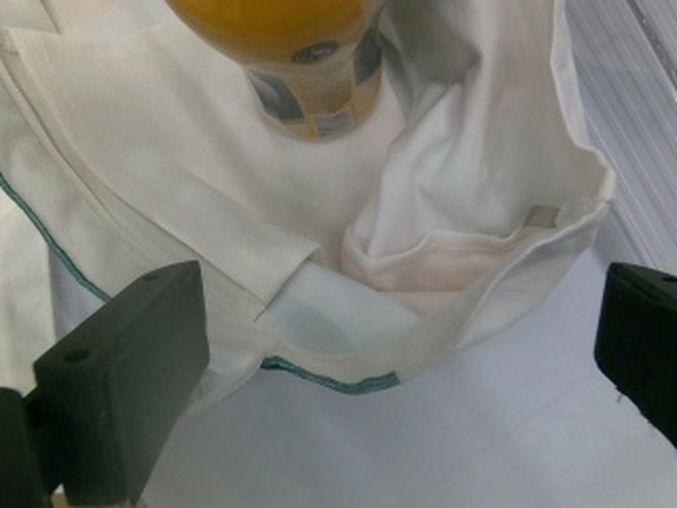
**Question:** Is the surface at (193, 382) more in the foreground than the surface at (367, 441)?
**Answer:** yes

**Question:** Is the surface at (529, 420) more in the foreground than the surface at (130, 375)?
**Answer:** no

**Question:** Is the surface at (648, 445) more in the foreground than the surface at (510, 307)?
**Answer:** no

